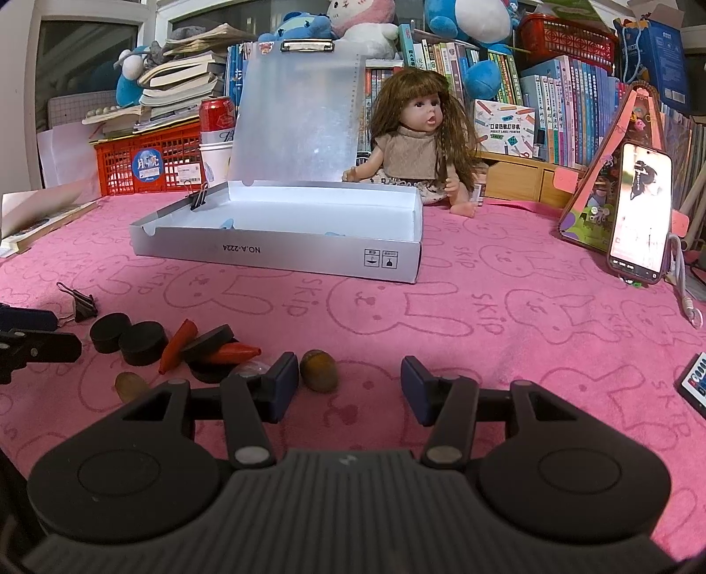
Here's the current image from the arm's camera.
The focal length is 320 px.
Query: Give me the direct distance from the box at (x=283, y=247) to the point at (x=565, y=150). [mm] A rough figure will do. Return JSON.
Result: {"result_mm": 576}
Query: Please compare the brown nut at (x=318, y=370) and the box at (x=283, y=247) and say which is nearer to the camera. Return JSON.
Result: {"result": "brown nut"}
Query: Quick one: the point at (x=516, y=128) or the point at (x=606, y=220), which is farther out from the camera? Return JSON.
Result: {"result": "point at (x=516, y=128)"}
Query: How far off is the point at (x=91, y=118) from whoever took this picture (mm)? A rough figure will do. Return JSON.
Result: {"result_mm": 529}
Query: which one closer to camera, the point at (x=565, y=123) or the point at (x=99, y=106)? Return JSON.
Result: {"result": "point at (x=565, y=123)"}
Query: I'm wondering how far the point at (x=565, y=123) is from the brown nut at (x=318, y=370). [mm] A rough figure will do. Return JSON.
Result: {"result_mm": 642}
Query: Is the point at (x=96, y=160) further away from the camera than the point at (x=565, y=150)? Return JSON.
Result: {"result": true}
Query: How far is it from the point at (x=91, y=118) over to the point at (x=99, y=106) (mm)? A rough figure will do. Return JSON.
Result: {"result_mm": 116}
